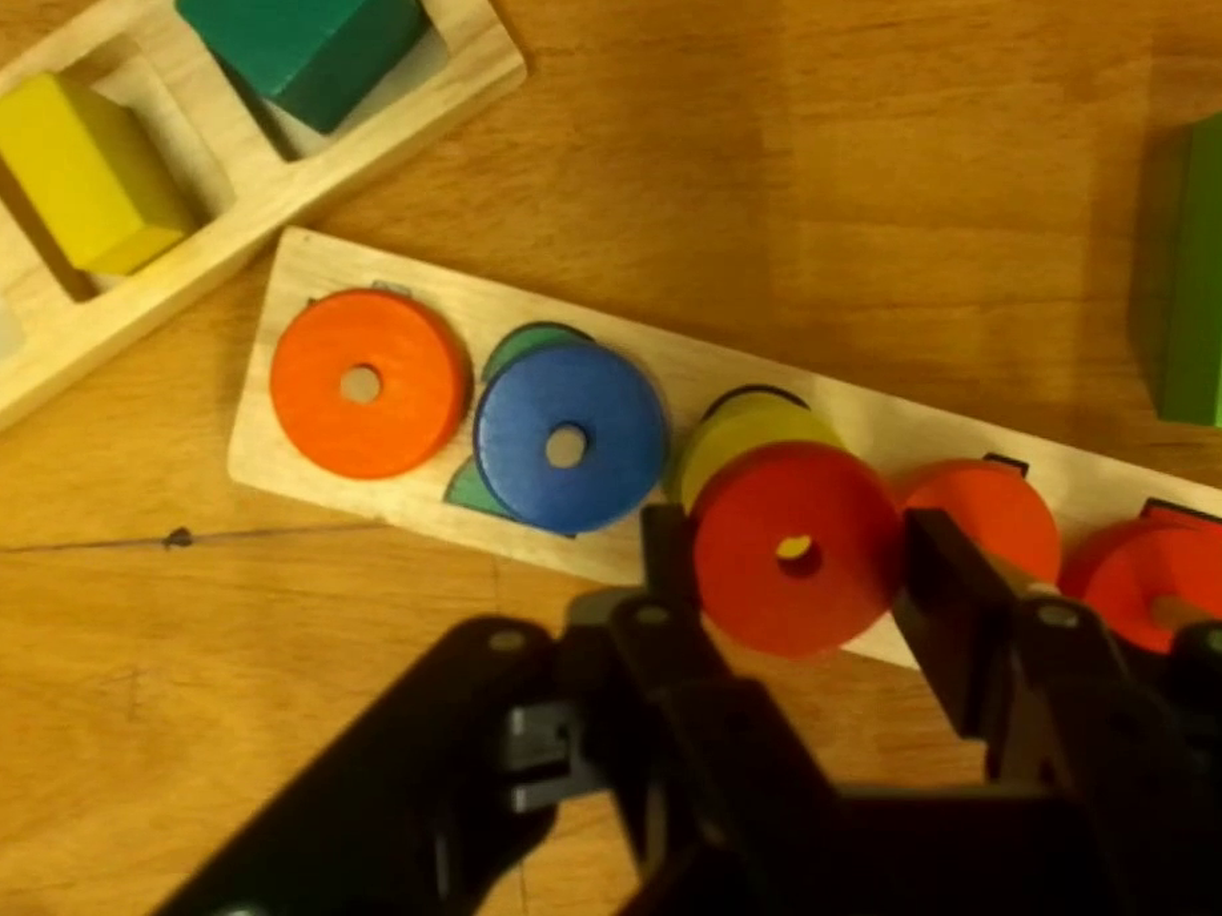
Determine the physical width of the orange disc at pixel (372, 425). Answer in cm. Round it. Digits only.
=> 4
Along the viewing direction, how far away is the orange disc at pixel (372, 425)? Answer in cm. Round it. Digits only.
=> 19
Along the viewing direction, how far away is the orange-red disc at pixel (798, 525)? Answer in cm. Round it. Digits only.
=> 16
